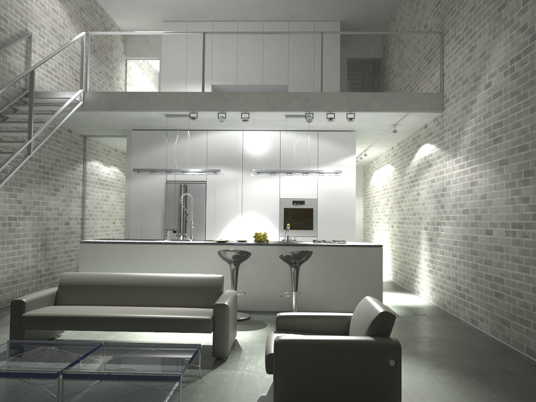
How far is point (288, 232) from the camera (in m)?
7.238
